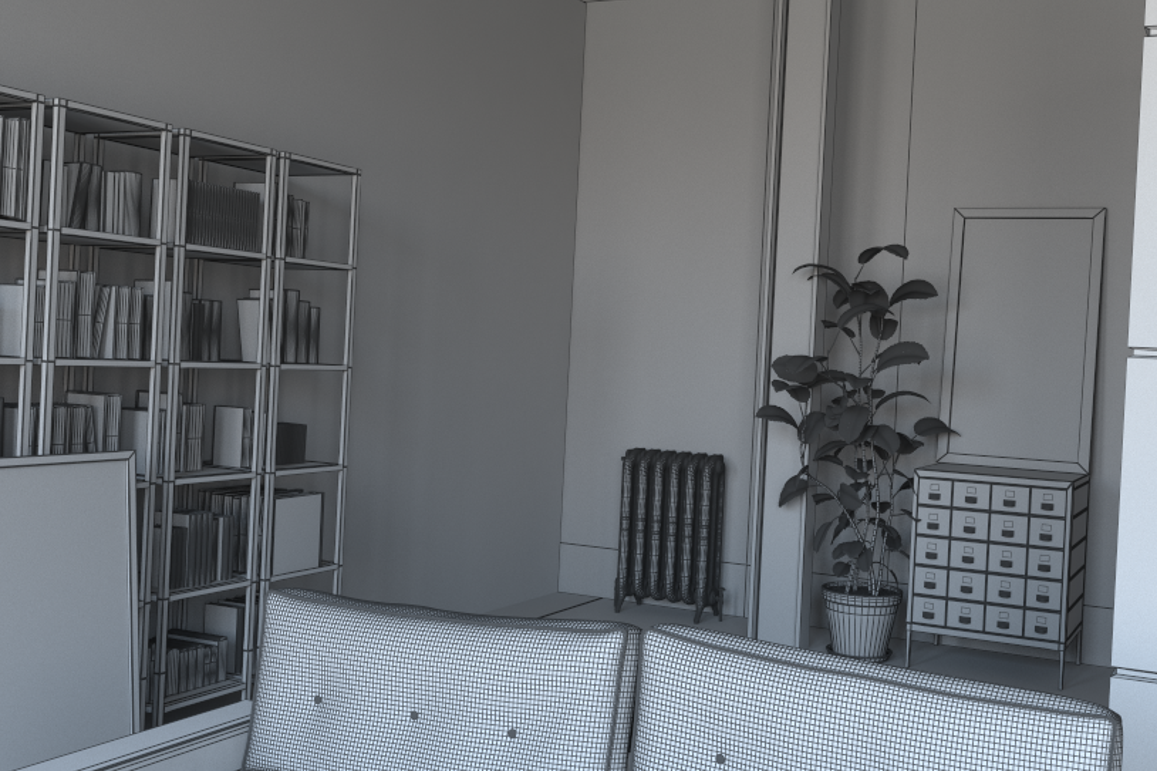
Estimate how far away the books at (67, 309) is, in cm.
431.5
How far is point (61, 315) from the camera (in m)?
4.179
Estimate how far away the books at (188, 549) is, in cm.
478.0
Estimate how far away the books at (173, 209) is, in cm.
461.0
